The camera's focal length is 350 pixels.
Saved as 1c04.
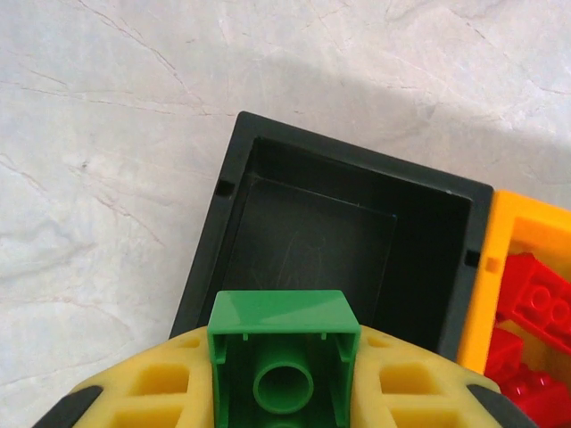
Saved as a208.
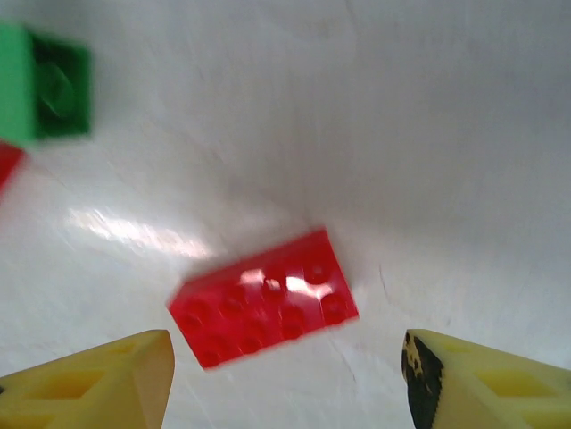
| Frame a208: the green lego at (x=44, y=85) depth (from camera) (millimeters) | 104 |
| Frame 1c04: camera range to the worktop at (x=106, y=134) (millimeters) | 219 |
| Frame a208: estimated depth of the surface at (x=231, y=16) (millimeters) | 116 |
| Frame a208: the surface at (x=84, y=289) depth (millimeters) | 147 |
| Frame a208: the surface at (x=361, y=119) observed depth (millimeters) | 124 |
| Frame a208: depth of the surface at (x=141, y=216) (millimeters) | 137 |
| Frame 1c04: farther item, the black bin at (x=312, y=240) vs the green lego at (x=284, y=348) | black bin |
